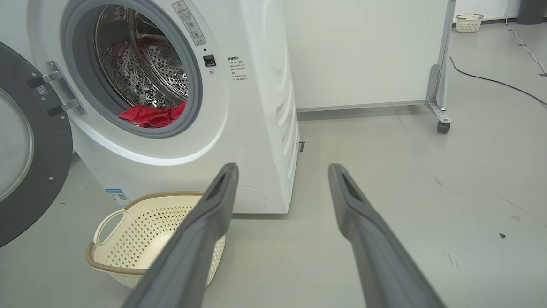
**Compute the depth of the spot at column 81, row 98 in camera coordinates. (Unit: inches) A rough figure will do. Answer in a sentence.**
The spot at column 81, row 98 sits 23 in from the camera.

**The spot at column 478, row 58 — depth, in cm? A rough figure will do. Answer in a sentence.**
Along the camera's viewing axis, the spot at column 478, row 58 is 164 cm out.

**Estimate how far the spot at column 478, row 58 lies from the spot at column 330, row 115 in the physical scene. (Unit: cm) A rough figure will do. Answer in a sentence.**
The distance from the spot at column 330, row 115 to the spot at column 478, row 58 is 133 cm.

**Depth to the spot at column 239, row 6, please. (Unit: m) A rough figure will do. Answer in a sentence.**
The distance from the camera to the spot at column 239, row 6 is 0.41 m.

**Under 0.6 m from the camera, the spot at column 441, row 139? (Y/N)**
N

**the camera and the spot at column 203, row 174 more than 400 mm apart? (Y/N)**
Y

